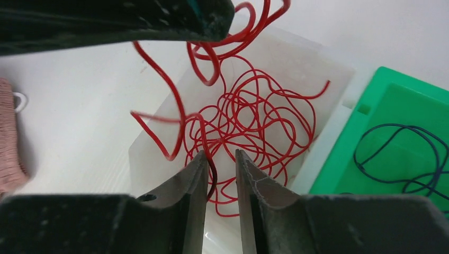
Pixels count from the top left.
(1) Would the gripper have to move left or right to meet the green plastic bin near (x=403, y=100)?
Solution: right
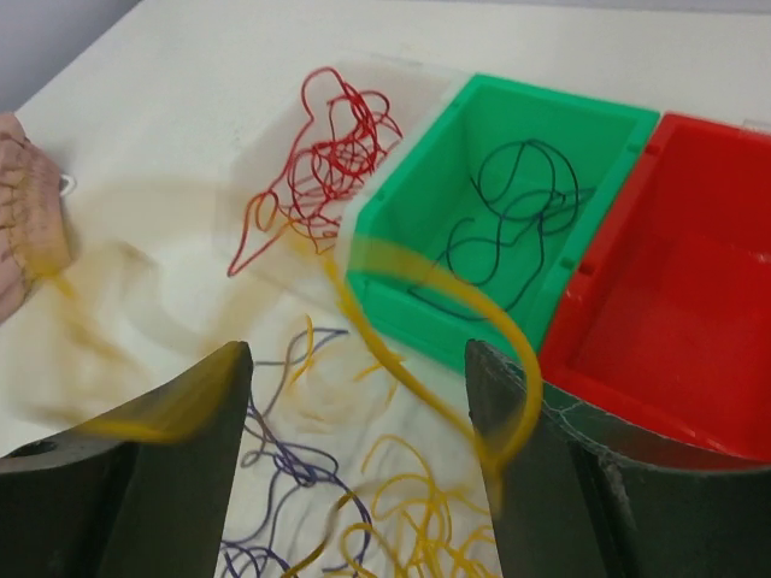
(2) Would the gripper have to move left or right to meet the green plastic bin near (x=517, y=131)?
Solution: right
